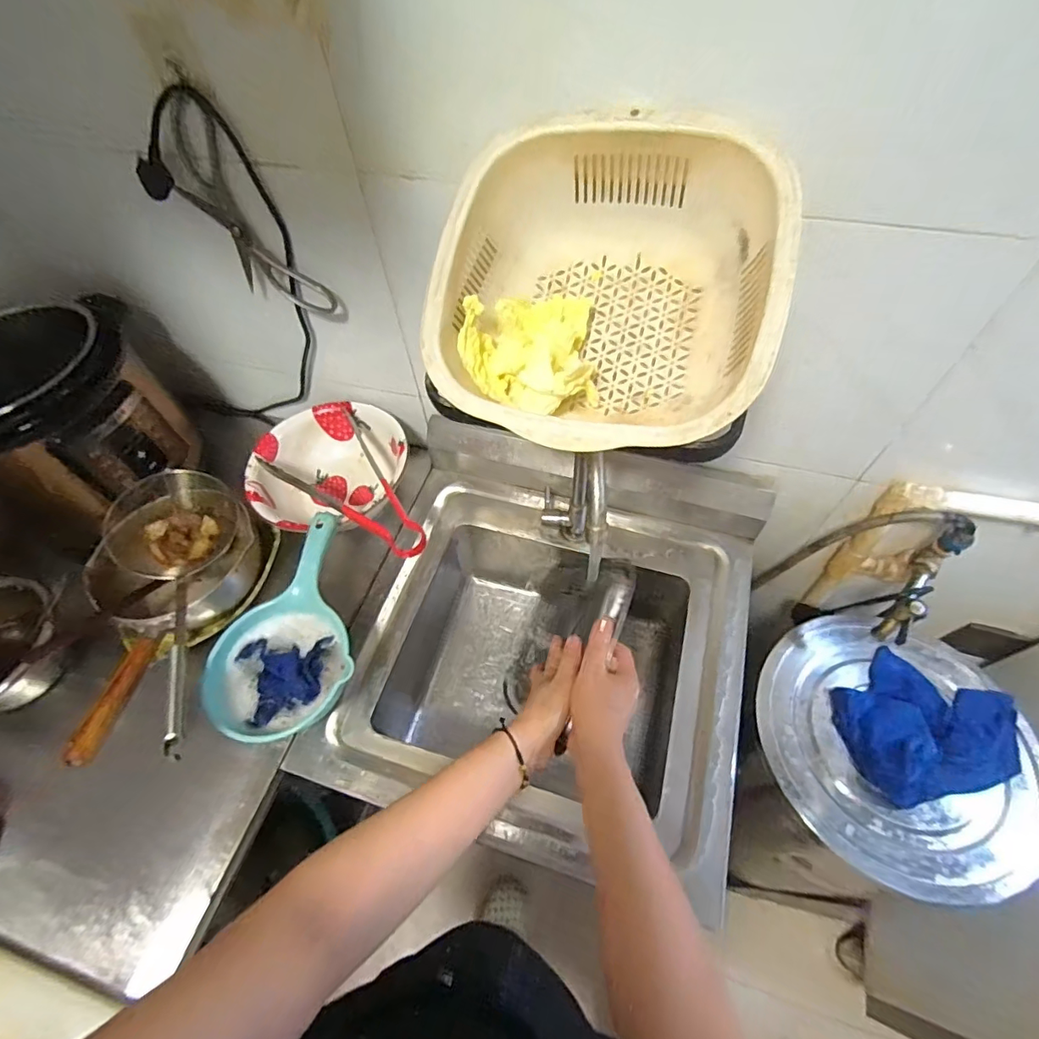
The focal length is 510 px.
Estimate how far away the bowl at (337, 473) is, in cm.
77.6
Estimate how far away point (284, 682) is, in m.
0.585
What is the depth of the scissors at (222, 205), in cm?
57.1
